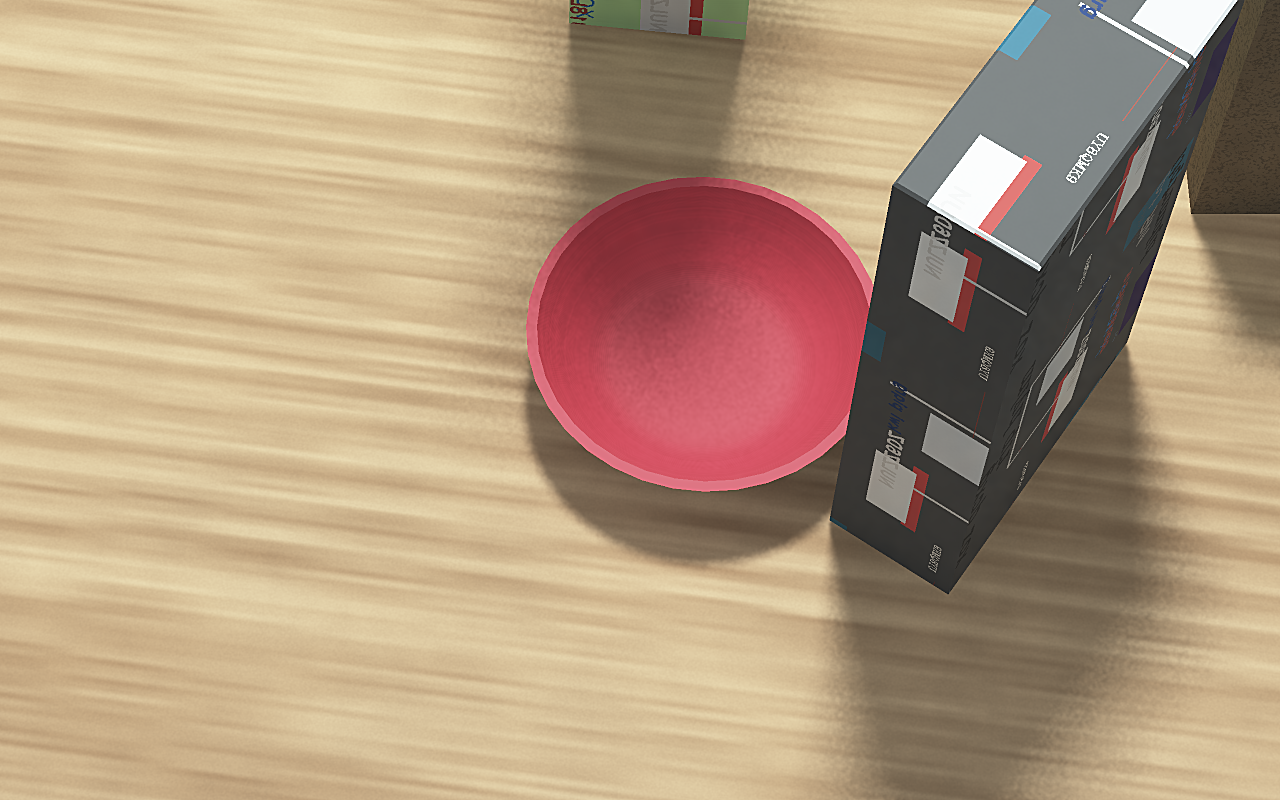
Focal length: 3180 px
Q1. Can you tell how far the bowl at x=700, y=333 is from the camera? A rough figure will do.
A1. Maybe 0.89 m.

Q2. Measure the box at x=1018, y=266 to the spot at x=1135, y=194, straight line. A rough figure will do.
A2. Just about 0.07 m.

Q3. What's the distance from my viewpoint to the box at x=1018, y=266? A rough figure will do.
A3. 0.71 m.

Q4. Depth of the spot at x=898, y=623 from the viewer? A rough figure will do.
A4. It's about 0.86 m away.

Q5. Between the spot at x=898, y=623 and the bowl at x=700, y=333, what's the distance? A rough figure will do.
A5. About 0.10 m.

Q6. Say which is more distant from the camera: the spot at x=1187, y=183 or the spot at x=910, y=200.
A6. Probably the spot at x=1187, y=183.

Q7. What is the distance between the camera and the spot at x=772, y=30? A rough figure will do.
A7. Estimated at 0.94 m.

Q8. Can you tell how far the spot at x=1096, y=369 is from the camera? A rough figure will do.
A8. 0.87 m, roughly.

